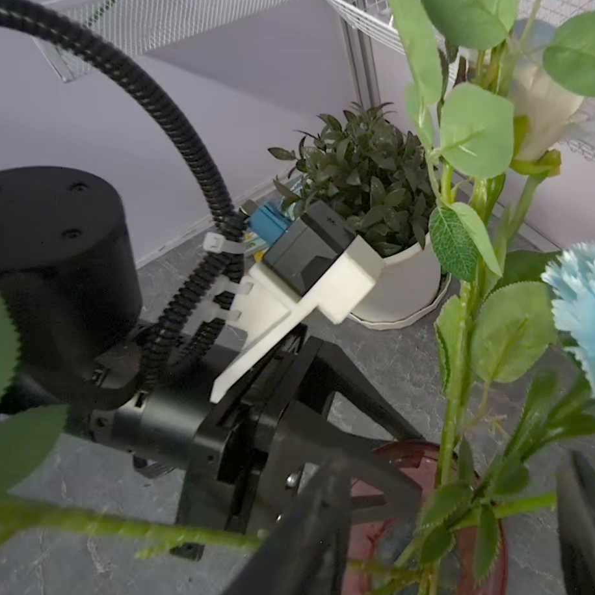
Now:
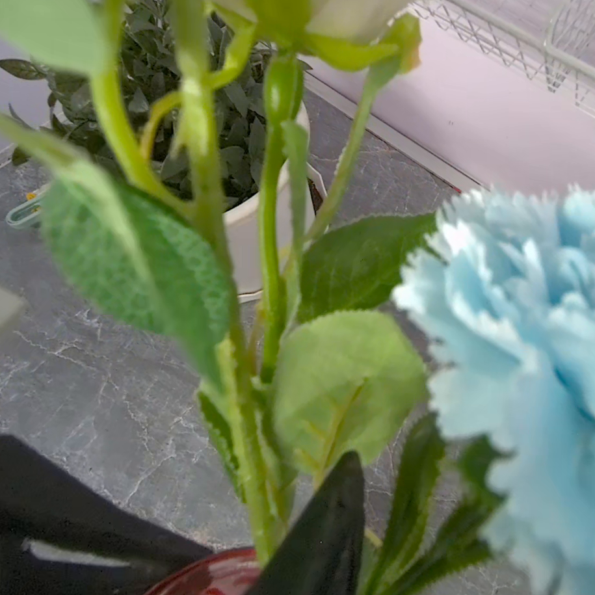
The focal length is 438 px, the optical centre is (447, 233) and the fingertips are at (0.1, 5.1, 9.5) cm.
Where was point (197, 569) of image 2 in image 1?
[416, 446]
